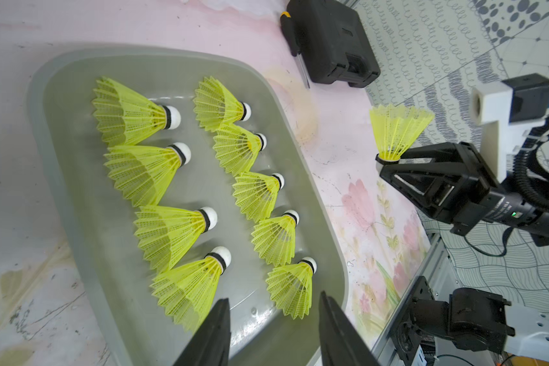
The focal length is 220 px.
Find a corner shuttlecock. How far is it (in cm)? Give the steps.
Location: (295, 295)
Endpoints: (267, 283), (312, 289)
Apparent span = sqrt((312 - 267)^2 + (289 - 283)^2) = 45 px
True span ≈ 6.0 cm
Distance = focal length * true span / apparent span = 220 * 6.0 / 45 = 29.3 cm
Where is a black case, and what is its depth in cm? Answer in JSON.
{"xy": [334, 44], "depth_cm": 45.8}
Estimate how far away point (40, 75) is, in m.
0.17
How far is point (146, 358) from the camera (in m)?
0.20
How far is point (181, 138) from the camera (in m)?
0.28
